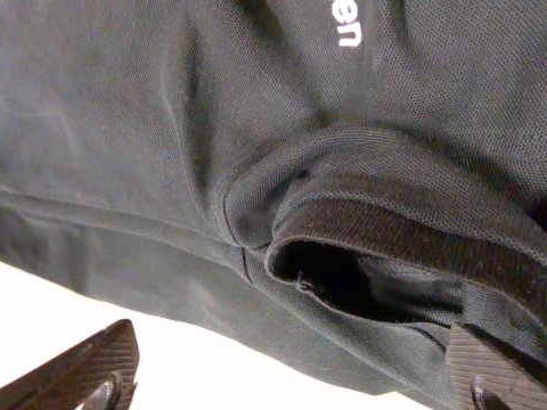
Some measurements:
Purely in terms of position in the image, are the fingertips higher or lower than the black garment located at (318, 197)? In the image, the fingertips appear lower than the black garment located at (318, 197).
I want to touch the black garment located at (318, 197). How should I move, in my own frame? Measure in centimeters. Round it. 1 centimeter to the right, then 2 centimeters up, then 5 centimeters forward.
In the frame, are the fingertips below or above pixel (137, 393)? In the frame, the fingertips are above pixel (137, 393).
